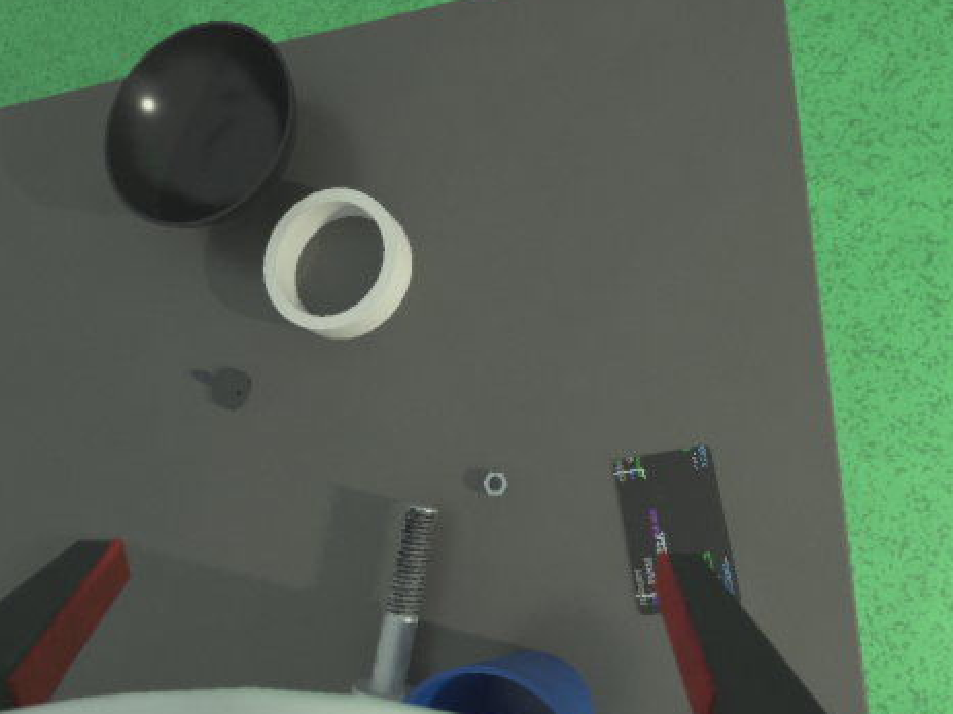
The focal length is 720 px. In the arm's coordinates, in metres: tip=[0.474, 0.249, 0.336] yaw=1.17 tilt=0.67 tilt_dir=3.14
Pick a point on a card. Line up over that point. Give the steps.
Card: at (672, 515)
Going straight down, the gripper lands at: (625, 526)
Error right in the picture ≈ 0.026 m
Error up in the picture ≈ 0.006 m
Picture right, in the arm's axes = (cos(yaw), sin(yaw)) = (cos(1.17), sin(1.17)) = (0.390, 0.921)
Picture up, in the arm's axes = (-sin(yaw), cos(yaw)) = (-0.921, 0.390)
Move = error right × picture right + error up × picture up = 0.026 × (0.390, 0.921) + 0.006 × (-0.921, 0.390) = (0.005, 0.026) m
New position = tip + move = (0.474, 0.249) + (0.005, 0.026) = (0.479, 0.275) m
Distance to move = √(0.005² + 0.026²) = 0.026 m
Lined up before the move (within 0.02 m)? 0.026 ≥ 0.02, so no
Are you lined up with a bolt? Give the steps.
Bolt: at (400, 610)
Going straight down, the gripper lands at: (625, 526)
Error right in the picture ≈ -0.123 m
Error up in the picture ≈ -0.049 m
Picture right, in the arm's axes = (cos(yaw), sin(yaw)) = (cos(1.17), sin(1.17)) = (0.390, 0.921)
Picture up, in the arm's axes = (-sin(yaw), cos(yaw)) = (-0.921, 0.390)
Move = error right × picture right + error up × picture up = -0.123 × (0.390, 0.921) + (-0.049) × (-0.921, 0.390) = (-0.003, -0.132) m
New position = tip + move = (0.474, 0.249) + (-0.003, -0.132) = (0.471, 0.117) m
Distance to move = √((-0.003)² + (-0.132)²) = 0.132 m
Lined up (within 0.02 m)? 0.132 ≥ 0.02, so no
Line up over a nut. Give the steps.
Nut: at (501, 490)
Going straight down, the gripper lands at: (625, 526)
Error right in the picture ≈ -0.071 m
Error up in the picture ≈ 0.019 m
Picture right, in the arm's axes = (cos(yaw), sin(yaw)) = (cos(1.17), sin(1.17)) = (0.390, 0.921)
Picture up, in the arm's axes = (-sin(yaw), cos(yaw)) = (-0.921, 0.390)
Move = error right × picture right + error up × picture up = -0.071 × (0.390, 0.921) + 0.019 × (-0.921, 0.390) = (-0.045, -0.058) m
New position = tip + move = (0.474, 0.249) + (-0.045, -0.058) = (0.429, 0.191) m
Distance to move = √((-0.045)² + (-0.058)²) = 0.073 m
Lined up before the move (within 0.02 m)? 0.073 ≥ 0.02, so no
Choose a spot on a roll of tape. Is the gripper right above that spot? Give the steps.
Roll of tape: at (297, 239)
Going straight down, the gripper lands at: (625, 526)
Error right in the picture ≈ -0.213 m
Error up in the picture ≈ 0.183 m
Picture right, in the arm's axes = (cos(yaw), sin(yaw)) = (cos(1.17), sin(1.17)) = (0.390, 0.921)
Picture up, in the arm's axes = (-sin(yaw), cos(yaw)) = (-0.921, 0.390)
Move = error right × picture right + error up × picture up = -0.213 × (0.390, 0.921) + 0.183 × (-0.921, 0.390) = (-0.252, -0.125) m
New position = tip + move = (0.474, 0.249) + (-0.252, -0.125) = (0.222, 0.124) m
Distance to move = √((-0.252)² + (-0.125)²) = 0.281 m
Lined up (within 0.02 m)? 0.281 ≥ 0.02, so no
